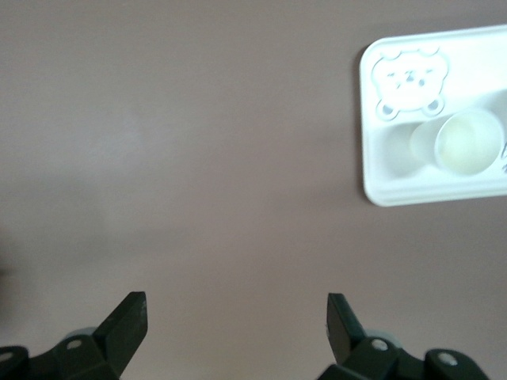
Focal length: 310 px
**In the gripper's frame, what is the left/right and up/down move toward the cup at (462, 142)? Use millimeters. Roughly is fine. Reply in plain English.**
To line the gripper up with the cup at (462, 142) in its own frame, it should move 286 millimeters right and 108 millimeters up.

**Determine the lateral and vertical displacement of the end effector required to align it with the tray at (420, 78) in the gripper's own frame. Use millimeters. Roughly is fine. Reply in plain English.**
To center the tray at (420, 78) on the tool axis, the gripper moves 231 millimeters right and 194 millimeters up.

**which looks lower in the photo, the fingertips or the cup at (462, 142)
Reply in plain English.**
The fingertips are lower in the photo.

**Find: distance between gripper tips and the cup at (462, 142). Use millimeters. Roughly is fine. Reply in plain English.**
From the end effector fingertips to the cup at (462, 142) it is 397 millimeters.

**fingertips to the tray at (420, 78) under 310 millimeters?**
No.

